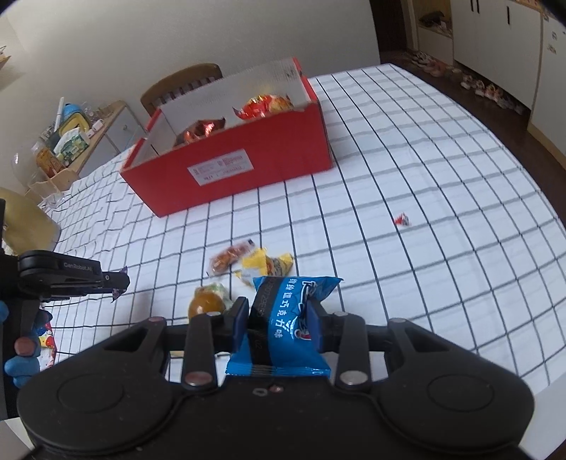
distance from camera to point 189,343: 72 mm
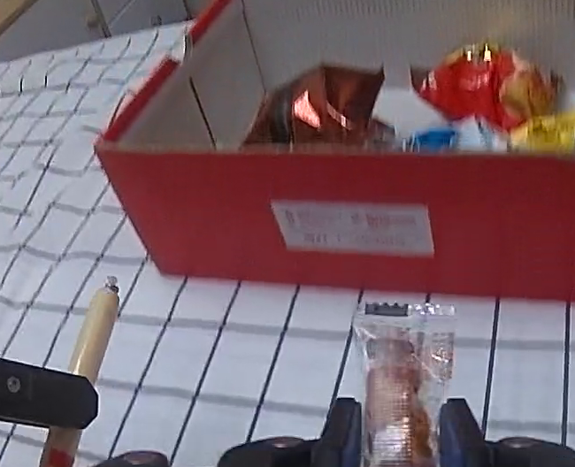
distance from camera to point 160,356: 372 mm
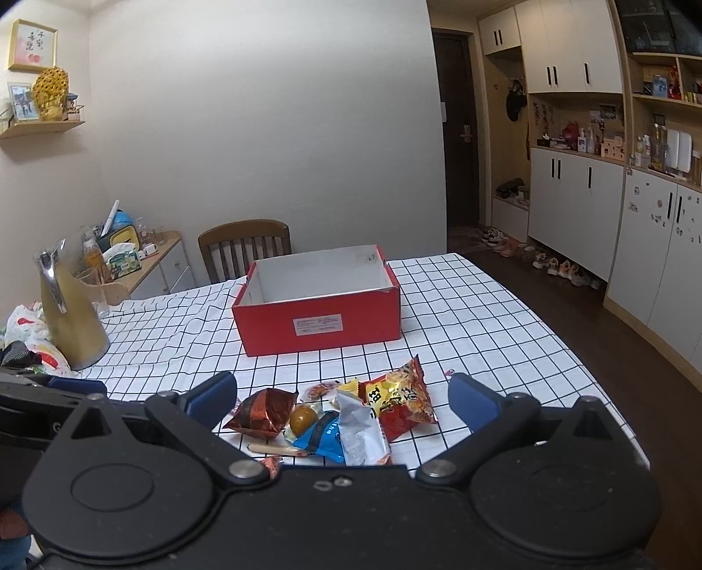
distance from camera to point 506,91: 2438 mm
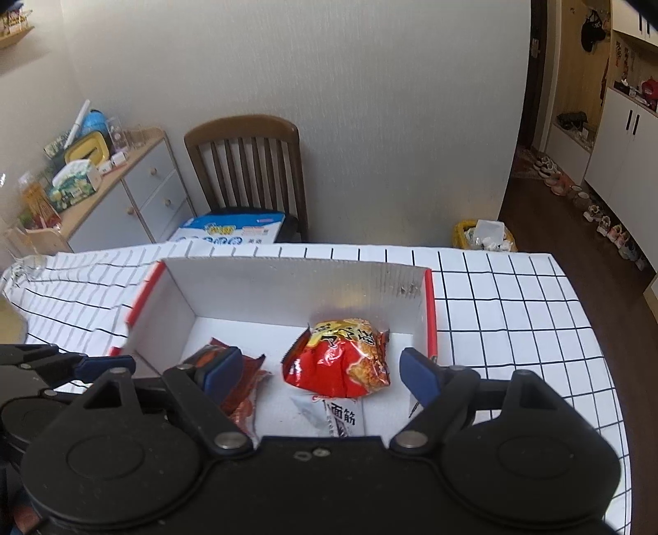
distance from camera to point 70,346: 358 mm
